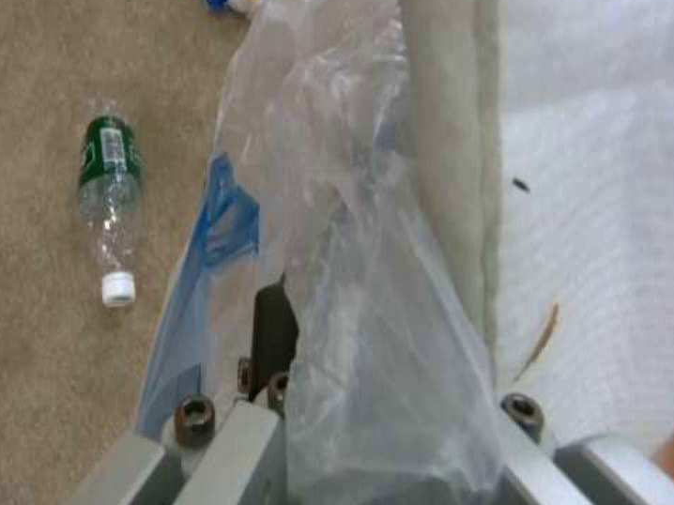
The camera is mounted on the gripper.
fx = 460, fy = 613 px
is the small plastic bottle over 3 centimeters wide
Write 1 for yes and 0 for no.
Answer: 1
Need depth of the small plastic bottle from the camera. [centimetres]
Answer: 43.5 centimeters
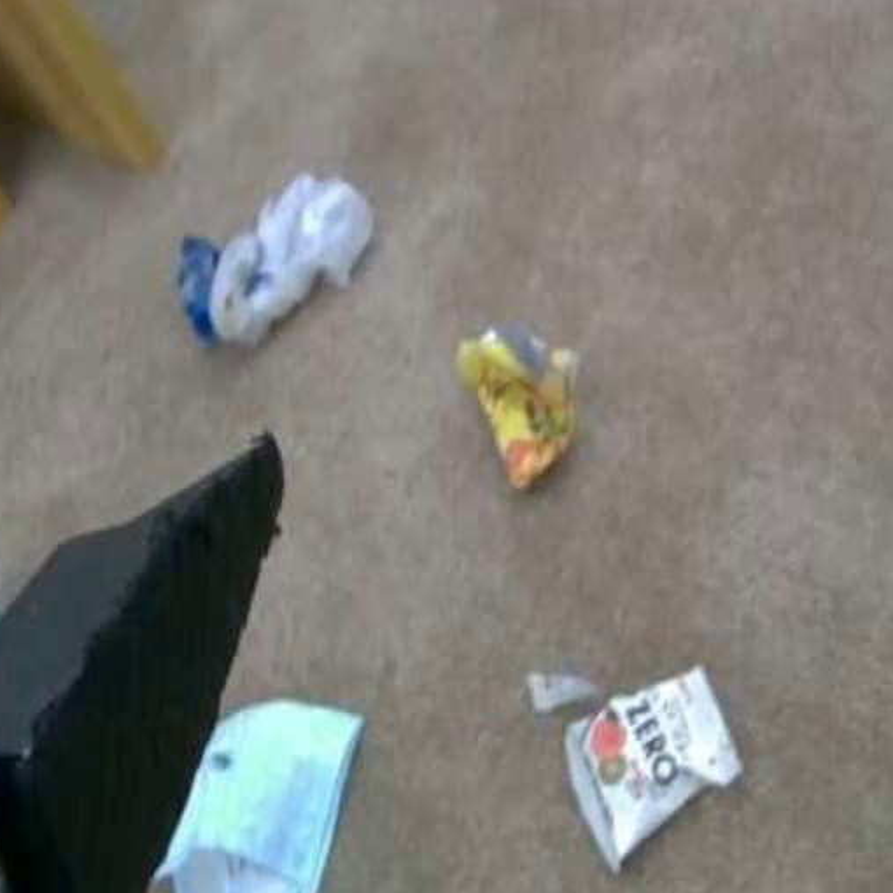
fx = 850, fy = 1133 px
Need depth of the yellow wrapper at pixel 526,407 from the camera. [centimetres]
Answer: 51.6 centimeters
